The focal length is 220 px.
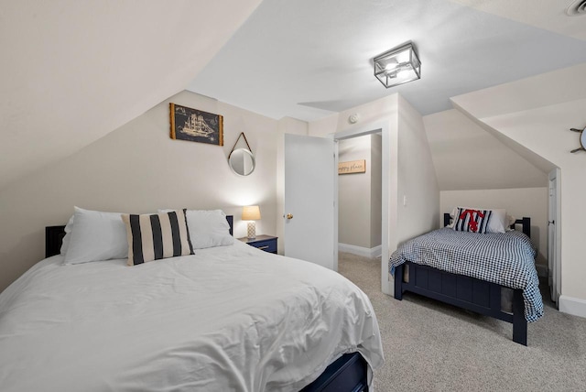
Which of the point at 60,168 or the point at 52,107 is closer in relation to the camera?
the point at 52,107

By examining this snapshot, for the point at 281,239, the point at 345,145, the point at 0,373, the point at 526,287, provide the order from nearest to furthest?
1. the point at 0,373
2. the point at 526,287
3. the point at 281,239
4. the point at 345,145

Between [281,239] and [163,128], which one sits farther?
[281,239]

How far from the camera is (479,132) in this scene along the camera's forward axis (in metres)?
3.09

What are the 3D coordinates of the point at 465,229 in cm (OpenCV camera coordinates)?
(259, 50, 327)

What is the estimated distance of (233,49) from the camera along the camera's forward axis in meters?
1.78

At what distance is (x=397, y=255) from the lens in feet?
8.10

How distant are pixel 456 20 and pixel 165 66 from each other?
6.40ft

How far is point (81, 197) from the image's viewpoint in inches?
78.4

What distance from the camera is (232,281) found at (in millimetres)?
1219

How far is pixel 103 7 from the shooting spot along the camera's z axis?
1.79ft

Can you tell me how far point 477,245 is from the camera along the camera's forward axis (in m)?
2.28

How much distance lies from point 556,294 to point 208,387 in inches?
136

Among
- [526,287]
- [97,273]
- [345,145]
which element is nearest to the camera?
[97,273]

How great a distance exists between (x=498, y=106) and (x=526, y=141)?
469 millimetres

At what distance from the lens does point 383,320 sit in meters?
2.11

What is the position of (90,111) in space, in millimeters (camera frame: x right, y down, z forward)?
(-1116, -466, 1202)

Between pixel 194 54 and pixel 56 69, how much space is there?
40.6 inches

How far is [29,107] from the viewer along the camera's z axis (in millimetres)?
775

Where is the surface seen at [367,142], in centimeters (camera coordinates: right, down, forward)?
(145, -104, 425)

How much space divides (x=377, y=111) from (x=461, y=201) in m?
2.44

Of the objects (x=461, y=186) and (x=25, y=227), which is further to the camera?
(x=461, y=186)

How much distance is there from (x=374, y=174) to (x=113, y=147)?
4004mm
